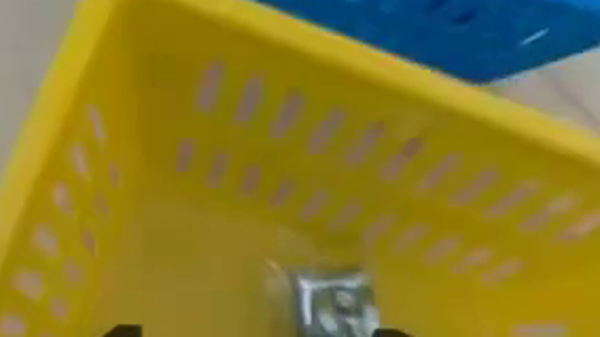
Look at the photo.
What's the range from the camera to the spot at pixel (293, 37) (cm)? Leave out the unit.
10.2
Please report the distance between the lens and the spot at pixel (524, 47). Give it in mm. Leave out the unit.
143
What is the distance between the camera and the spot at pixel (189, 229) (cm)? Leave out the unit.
14.9
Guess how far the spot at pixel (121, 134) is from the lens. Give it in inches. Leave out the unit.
4.8
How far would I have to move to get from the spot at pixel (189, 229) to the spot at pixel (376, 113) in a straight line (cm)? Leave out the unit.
5.6
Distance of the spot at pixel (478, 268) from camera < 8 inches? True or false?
true
